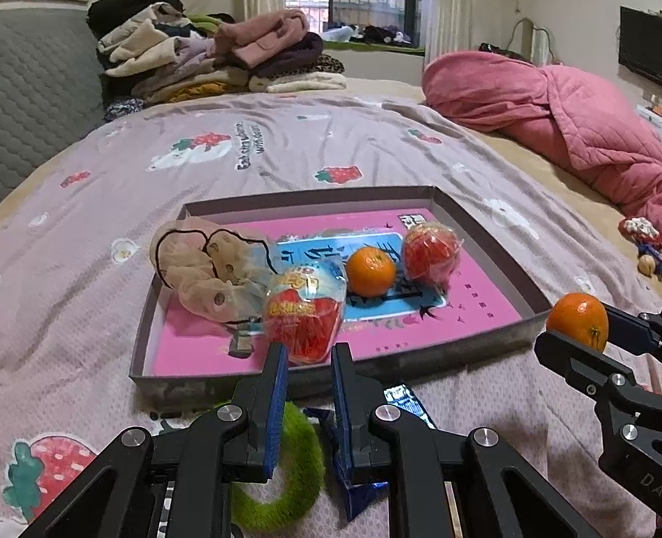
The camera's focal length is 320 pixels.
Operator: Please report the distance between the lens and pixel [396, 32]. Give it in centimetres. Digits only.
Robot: 248.2
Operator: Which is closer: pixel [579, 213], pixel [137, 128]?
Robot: pixel [579, 213]
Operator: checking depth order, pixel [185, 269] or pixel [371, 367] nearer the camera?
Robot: pixel [371, 367]
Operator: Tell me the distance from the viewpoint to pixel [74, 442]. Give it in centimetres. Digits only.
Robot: 12.9
